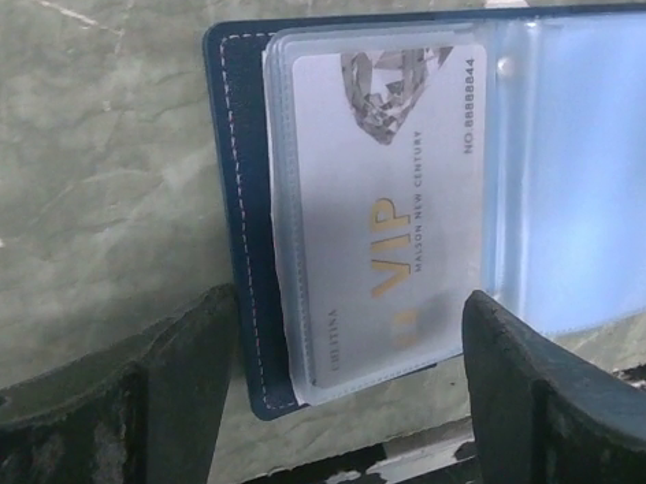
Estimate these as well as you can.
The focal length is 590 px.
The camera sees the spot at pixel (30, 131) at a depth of 128 millimeters.
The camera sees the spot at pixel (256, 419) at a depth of 170 millimeters.
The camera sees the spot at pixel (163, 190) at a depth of 141 millimeters.
